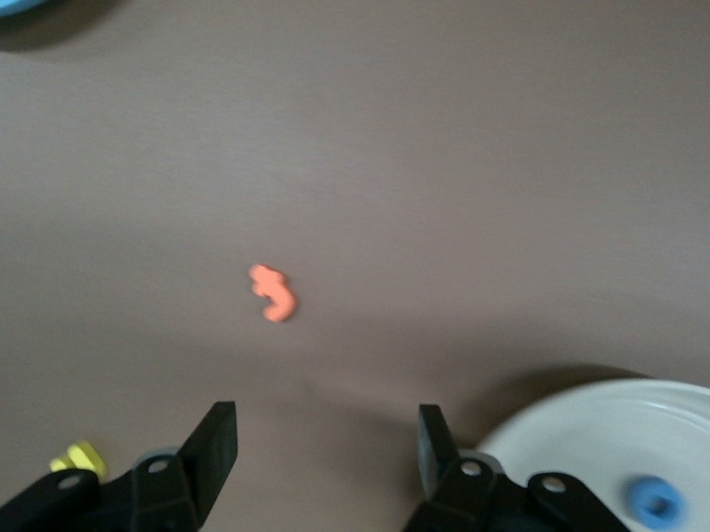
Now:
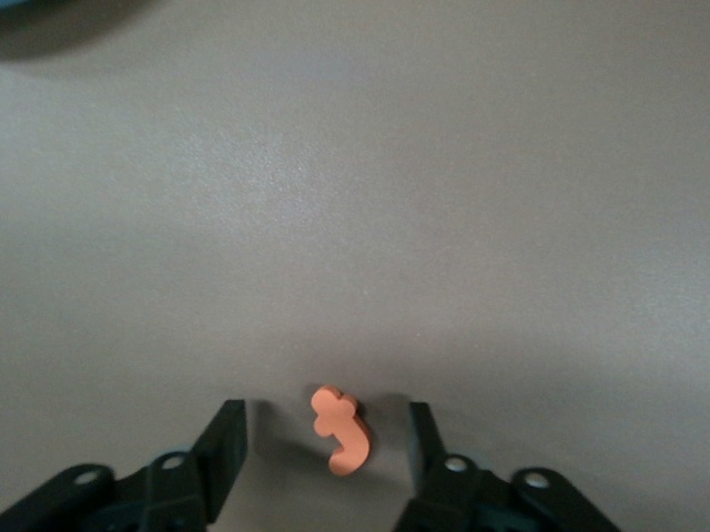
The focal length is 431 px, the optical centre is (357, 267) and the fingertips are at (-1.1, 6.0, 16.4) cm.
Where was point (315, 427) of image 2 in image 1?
[252, 289]
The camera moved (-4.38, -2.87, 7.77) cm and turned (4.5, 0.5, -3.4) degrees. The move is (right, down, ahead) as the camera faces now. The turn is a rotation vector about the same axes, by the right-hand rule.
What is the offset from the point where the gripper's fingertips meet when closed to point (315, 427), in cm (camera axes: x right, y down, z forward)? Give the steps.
Same point in image 1: (252, 289)
Lens distortion: small
Corrected for the turn = (252, 289) rotated by (-4.5, -0.5, 3.4) degrees = (245, 317)
Disparity in y = 317 − 427 = -110 px
Pixels from centre = 317 − 267 = 50 px
Depth = (focal length × move down − pixels from centre × move ahead) ÷ disparity = (431 × (-2.87) − 50 × 7.77) ÷ (-110) = (-1236.97 − 388.5) ÷ (-110) = -1625.47 ÷ (-110) = 14.8 cm
Right of the camera = (x − centre x) × depth ÷ focal length = (315 − 357) × 14.8 ÷ 431 = -1.4 cm
Down from the camera = (y − centre y) × depth ÷ focal length = (427 − 267) × 14.8 ÷ 431 = 5.5 cm
Offset = (right, down, depth) − fingertips = (-1.4, 5.5, 14.8) − (-1.1, 6.0, 16.4) = (-0.3, -0.5, -1.6) cm
Is that point where the fingertips would close? yes
